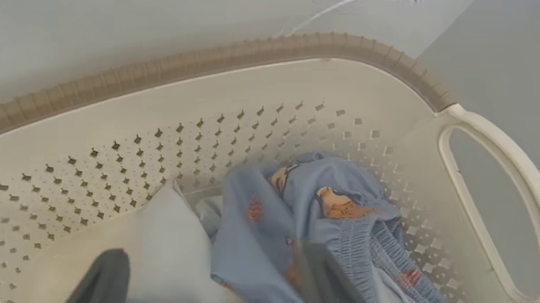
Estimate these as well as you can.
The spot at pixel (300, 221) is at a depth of 26 cm.
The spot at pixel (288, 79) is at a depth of 24 cm.
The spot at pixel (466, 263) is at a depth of 23 cm.
